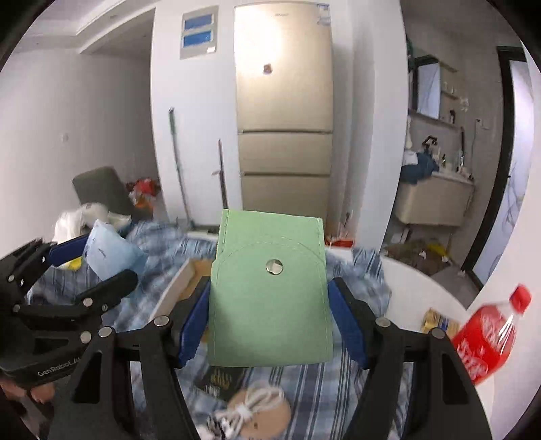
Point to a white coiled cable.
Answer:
(250, 410)

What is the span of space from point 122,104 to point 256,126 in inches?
108.85

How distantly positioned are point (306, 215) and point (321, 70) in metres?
0.859

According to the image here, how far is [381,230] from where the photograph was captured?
136.3 cm

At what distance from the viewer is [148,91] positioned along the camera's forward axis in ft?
8.343

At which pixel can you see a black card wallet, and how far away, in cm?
(220,382), 21.6 cm

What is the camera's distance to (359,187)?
4.407ft

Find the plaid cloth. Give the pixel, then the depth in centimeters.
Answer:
(338, 389), 21.8 centimeters

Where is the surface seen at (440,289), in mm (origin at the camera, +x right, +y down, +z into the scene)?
(412, 154, 357)

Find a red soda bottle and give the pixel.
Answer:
[490,338]

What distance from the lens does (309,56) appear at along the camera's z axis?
2.641ft

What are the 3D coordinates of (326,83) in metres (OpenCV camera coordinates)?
(0.298, -0.749, 0.874)

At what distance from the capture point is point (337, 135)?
1.498 m

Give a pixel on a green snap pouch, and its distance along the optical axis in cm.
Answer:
(271,305), 11.1 cm

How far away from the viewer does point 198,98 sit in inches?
54.98

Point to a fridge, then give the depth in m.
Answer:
(284, 112), 0.985 m

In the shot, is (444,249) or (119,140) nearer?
(444,249)

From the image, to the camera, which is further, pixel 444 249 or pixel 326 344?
pixel 444 249

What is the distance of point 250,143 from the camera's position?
3.575ft

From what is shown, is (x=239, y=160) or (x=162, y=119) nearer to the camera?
(x=239, y=160)

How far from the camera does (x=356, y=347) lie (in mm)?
67

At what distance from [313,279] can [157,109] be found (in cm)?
199.4

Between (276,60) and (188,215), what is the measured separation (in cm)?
159.2
